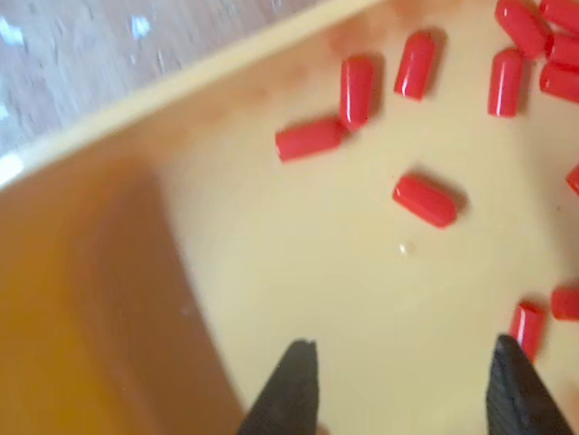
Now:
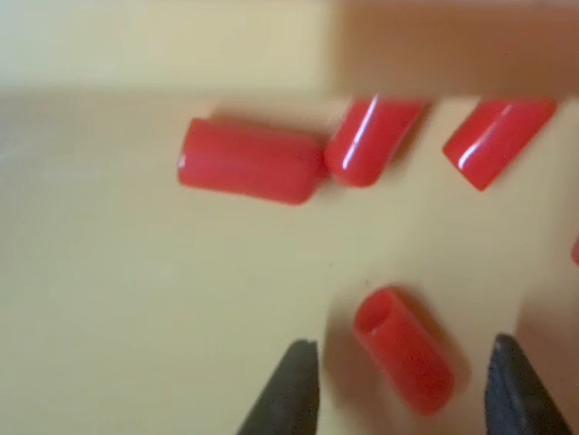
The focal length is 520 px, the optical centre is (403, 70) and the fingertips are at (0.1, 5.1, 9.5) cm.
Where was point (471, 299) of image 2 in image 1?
[451, 161]
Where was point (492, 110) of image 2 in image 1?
[407, 53]
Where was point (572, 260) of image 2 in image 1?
[493, 115]
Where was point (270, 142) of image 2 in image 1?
[314, 127]
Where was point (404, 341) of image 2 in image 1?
[422, 197]
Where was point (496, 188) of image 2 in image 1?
[430, 97]
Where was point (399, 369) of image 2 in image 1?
[423, 211]
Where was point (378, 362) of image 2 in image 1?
[412, 213]
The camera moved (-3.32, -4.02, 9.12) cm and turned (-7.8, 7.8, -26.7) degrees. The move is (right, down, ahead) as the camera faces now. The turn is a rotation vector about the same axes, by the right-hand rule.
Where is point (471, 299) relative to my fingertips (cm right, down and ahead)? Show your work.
Same point in image 1: (451, 161)
Lens distortion: small
Corrected for the turn = (451, 161) rotated by (7.8, -7.8, 26.7) degrees = (353, 87)
Shift in y = 87 - 299 = -212 px
Pixels from centre = 87 - 70 = 17 px
Depth = (focal length * move down - pixels from centre * move ahead) / shift = (520 * (-4.02) - 17 * 9.12) / (-212) = (-2090.4 - 155.04) / (-212) = -2245.44 / (-212) = 10.6 cm
Right of the camera ≈ 1.4 cm
Down from the camera ≈ 4.4 cm
From the fingertips = (right, down, depth) - fingertips = (1.4, 4.4, 10.6) - (0.1, 5.1, 9.5) = (1.3, -0.7, 1.1) cm
Is that point where the fingertips would close? maybe
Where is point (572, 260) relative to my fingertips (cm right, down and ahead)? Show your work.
Same point in image 1: (493, 115)
Lens distortion: small
Corrected for the turn = (493, 115) rotated by (7.8, -7.8, 26.7) degrees = (410, 65)
Shift in y = 65 - 260 = -195 px
Pixels from centre = 65 - 70 = -5 px
Depth = (focal length * move down - pixels from centre * move ahead) / shift = (520 * (-4.02) - (-5) * 9.12) / (-195) = (-2090.4 - (-45.6)) / (-195) = -2044.8 / (-195) = 10.5 cm
Right of the camera ≈ 3.4 cm
Down from the camera ≈ 3.6 cm
From the fingertips = (right, down, depth) - fingertips = (3.4, 3.6, 10.5) - (0.1, 5.1, 9.5) = (3.3, -1.5, 1.0) cm
Is that point where the fingertips would close? no
